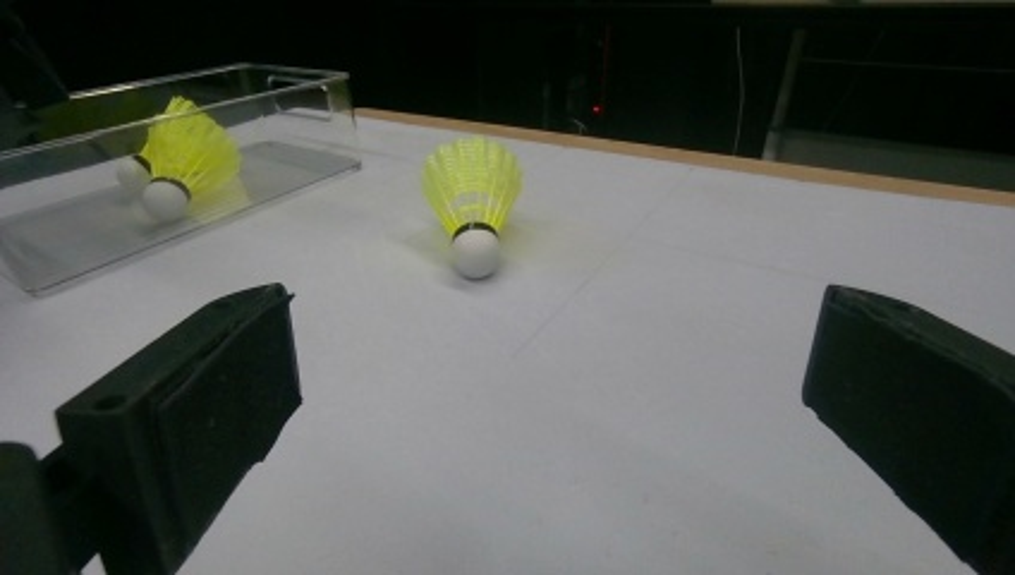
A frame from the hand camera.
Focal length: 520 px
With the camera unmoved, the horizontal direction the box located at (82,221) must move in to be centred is right.
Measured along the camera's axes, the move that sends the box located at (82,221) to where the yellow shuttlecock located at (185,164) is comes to 1.6 in to the right, 1.6 in up and 1.2 in forward.
